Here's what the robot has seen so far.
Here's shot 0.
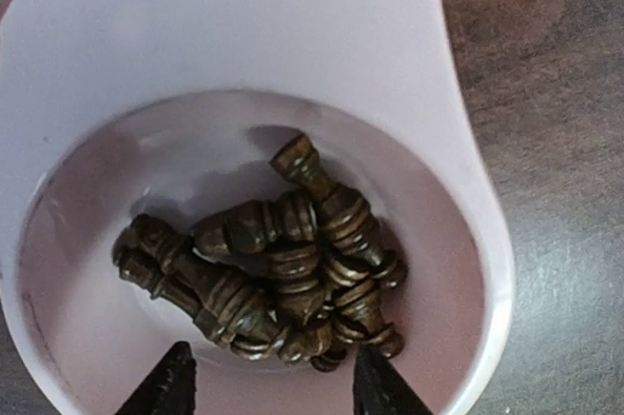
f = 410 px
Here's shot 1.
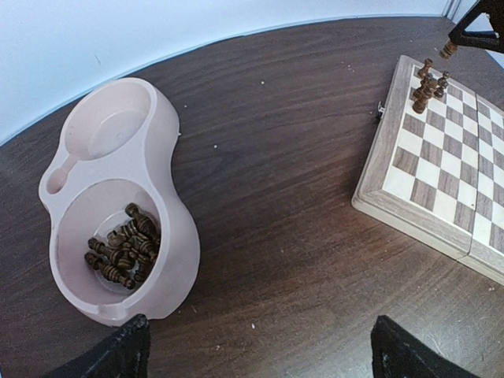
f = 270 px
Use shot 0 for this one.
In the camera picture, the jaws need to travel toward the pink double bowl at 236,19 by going up.
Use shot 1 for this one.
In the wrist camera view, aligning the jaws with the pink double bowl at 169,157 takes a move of 0.11 metres left and 0.01 metres up.
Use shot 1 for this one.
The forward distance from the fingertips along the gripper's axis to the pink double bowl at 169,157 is 0.22 metres.
